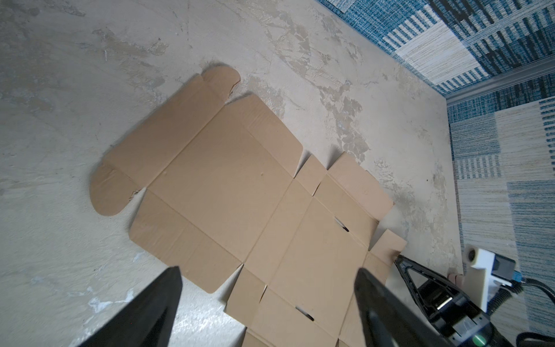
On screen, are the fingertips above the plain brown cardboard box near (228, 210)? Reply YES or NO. NO
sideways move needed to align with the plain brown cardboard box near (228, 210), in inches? Left 2.1 inches
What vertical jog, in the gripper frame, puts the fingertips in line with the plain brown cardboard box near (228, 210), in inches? Down 2.9 inches
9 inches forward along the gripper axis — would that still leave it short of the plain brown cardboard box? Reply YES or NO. NO
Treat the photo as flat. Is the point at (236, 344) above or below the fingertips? Below
